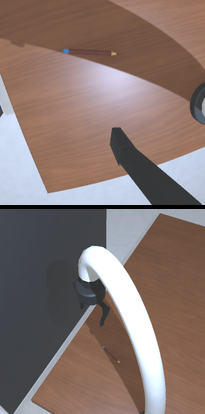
What's the depth of the pencil seen at (88, 52) in this frame in centimeters?
roughly 34.4 centimeters
Is the spot at (91, 185) in excess of 300 centimeters from the lens? True or false?
false
distance camera the spot at (70, 187)
Give it in centimeters.
roughly 43.7 centimeters
Estimate how far the pencil seen at (88, 52) lies from the spot at (7, 117) in the physical scene. Give it in centimeters.
roughly 98.7 centimeters
What's the distance between the spot at (200, 184) and the spot at (53, 94) in centimeters?
roughly 175.6 centimeters
What's the distance from my viewpoint to the spot at (7, 117) in centimeters?
roughly 115.0 centimeters
